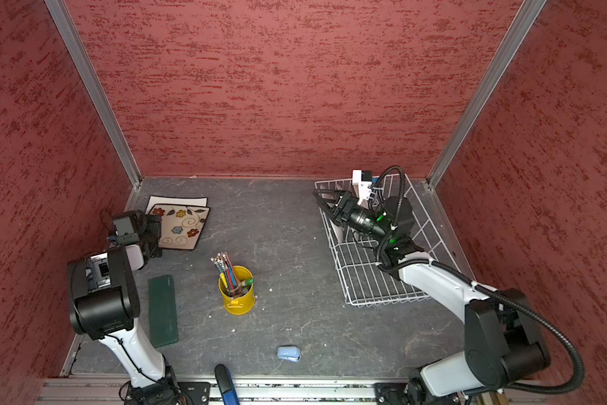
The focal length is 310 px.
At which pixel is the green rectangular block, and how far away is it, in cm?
(161, 299), 90.5 cm
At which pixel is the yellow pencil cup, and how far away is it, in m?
(238, 296), 0.811 m
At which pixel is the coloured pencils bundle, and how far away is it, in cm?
(228, 275), 81.9 cm
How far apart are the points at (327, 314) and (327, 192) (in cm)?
38.5
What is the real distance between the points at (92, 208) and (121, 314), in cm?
61.4
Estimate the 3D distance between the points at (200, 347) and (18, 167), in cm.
61.3
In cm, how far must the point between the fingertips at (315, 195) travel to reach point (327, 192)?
5.8
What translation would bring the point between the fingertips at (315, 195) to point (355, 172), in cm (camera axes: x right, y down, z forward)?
9.4, -5.6, -2.1
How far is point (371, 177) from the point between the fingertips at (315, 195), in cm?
14.1
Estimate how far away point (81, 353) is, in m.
0.834
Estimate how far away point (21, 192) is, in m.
0.700
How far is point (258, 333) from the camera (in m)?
0.861
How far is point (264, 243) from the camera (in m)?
1.057
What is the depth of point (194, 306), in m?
0.911
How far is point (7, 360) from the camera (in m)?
0.662
